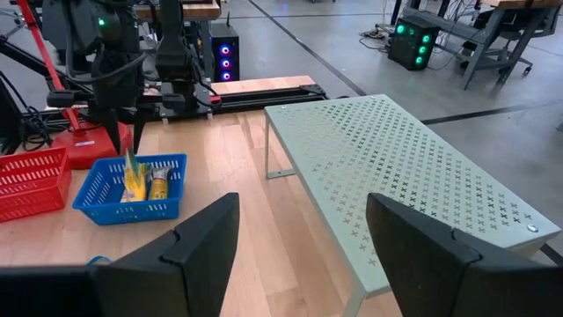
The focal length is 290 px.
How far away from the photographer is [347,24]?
14.921ft

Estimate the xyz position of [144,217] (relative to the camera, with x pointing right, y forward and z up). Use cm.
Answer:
(-21.3, 44.8, -9.5)

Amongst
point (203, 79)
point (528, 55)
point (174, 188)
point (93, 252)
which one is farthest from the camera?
point (528, 55)

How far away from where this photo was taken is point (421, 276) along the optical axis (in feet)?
0.239

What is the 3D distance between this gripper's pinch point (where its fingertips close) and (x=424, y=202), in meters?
0.247

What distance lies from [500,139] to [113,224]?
105.30 inches

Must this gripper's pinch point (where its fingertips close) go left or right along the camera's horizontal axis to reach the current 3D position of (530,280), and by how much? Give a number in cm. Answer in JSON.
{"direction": "right", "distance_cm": 2.9}

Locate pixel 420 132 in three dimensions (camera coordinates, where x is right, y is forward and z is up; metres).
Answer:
(0.209, 0.421, 0.036)

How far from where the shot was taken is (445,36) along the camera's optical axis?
3514 millimetres

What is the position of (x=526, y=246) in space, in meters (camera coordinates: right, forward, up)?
(0.241, 0.276, -0.088)

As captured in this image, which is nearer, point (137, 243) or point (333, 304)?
point (333, 304)

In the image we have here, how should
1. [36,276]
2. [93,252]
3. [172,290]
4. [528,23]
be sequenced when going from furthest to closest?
[528,23] → [93,252] → [172,290] → [36,276]

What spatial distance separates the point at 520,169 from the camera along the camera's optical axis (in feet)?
6.400

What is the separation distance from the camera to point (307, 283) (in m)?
0.392

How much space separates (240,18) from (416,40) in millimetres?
2727

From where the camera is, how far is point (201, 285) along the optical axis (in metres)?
0.068

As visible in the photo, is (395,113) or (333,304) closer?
(333,304)

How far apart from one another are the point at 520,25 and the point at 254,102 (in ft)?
10.928

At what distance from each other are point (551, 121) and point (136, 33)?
331.4cm

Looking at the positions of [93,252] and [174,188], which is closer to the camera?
[93,252]

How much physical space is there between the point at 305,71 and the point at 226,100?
2.464 meters

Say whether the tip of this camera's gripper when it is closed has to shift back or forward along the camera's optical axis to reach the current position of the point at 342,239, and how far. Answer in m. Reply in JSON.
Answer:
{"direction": "forward", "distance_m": 0.159}

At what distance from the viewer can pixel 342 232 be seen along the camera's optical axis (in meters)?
0.275

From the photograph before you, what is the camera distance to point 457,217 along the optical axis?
11.39 inches

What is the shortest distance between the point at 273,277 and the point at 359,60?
3421mm

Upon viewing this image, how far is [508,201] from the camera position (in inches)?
12.32

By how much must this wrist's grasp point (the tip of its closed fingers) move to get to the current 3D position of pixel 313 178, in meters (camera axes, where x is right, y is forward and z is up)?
(0.029, 0.224, -0.007)
